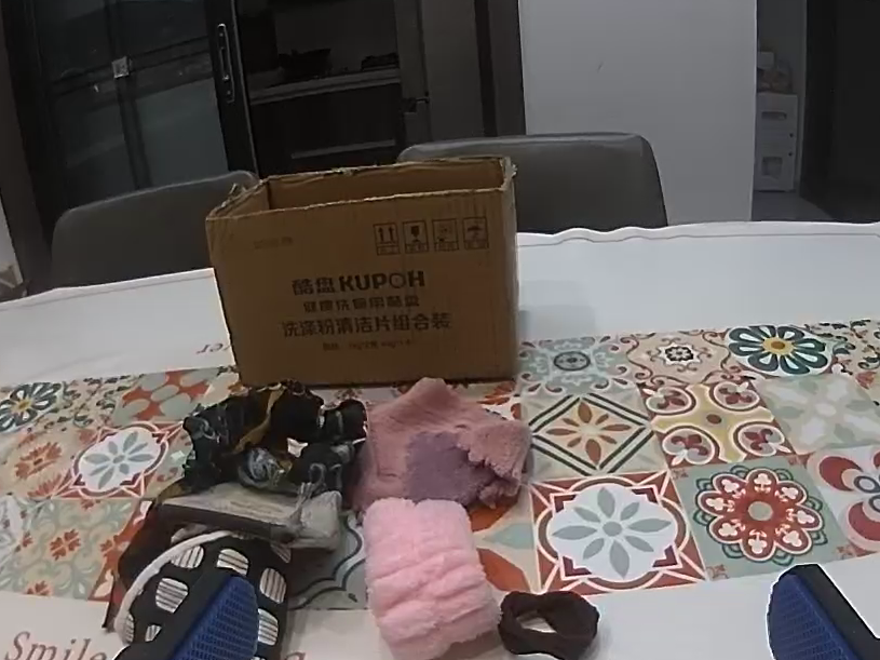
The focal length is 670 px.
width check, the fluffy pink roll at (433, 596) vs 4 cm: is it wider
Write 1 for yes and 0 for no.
1
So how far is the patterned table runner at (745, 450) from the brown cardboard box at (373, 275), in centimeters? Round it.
29
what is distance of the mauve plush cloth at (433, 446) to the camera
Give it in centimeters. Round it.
43
